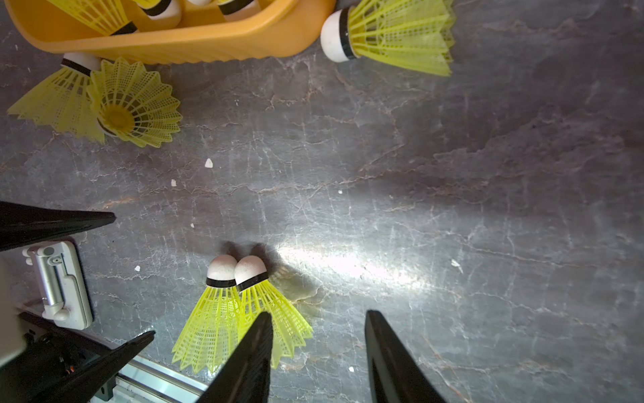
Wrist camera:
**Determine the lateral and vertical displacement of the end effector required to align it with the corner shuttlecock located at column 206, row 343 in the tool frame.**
It's 9.1 centimetres left and 9.3 centimetres down in the gripper's frame.

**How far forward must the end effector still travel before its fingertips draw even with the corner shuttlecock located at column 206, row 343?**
5.1 centimetres.

